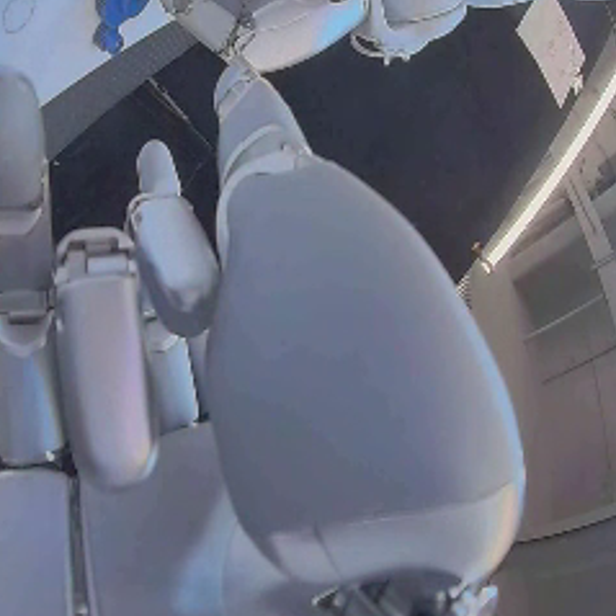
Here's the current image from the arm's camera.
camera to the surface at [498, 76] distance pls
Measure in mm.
868
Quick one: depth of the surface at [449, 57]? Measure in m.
0.851
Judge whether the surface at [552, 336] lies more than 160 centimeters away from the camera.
Yes.
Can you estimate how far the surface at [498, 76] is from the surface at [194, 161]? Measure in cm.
93.8
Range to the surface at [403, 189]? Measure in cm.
104.1
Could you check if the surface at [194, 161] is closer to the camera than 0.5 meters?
No.
